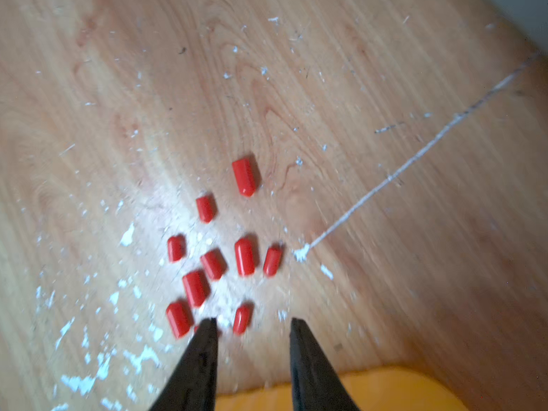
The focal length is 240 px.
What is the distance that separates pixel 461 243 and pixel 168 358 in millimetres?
221

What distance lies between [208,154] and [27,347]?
0.254 metres

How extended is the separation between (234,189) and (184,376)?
121mm

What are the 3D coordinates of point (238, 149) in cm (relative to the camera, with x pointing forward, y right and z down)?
(17.1, -2.7, -3.8)

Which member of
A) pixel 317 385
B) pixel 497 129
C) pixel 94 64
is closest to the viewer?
pixel 317 385

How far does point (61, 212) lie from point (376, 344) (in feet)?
0.900

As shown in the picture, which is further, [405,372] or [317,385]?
[405,372]

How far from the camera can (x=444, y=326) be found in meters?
0.152

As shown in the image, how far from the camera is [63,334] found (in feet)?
0.682

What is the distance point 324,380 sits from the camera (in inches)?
2.59

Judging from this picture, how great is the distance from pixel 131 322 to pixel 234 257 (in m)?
0.108

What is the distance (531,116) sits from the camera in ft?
0.460

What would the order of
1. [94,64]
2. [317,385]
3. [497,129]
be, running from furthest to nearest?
[94,64]
[497,129]
[317,385]

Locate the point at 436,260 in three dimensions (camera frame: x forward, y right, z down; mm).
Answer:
(152, 98, 31)

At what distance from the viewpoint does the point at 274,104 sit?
0.542 ft

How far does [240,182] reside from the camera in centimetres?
16.4

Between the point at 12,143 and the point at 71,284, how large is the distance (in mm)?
142

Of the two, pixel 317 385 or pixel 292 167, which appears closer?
pixel 317 385

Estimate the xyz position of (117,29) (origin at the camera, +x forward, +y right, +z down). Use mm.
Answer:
(186, -130, -137)

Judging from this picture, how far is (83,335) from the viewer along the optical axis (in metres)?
0.203

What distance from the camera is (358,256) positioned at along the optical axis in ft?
0.522

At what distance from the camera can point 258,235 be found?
0.171 m

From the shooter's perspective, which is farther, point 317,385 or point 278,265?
point 278,265
